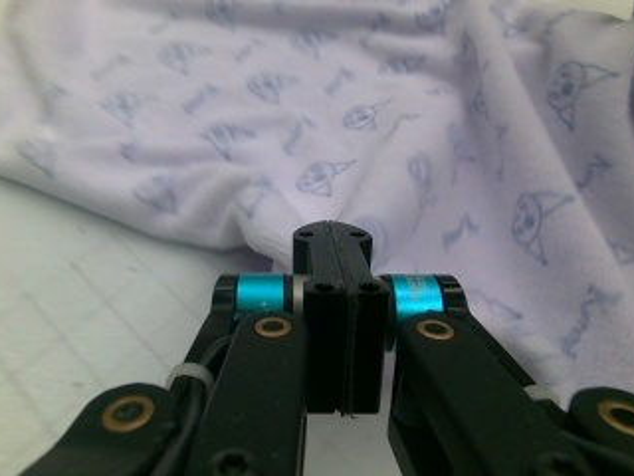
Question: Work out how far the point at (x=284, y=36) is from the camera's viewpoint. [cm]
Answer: around 28.0 centimetres

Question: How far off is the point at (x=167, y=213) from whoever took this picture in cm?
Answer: around 18.2 centimetres

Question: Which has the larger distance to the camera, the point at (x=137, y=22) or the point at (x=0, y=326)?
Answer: the point at (x=137, y=22)

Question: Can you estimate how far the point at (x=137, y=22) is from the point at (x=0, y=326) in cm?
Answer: around 21.3 centimetres

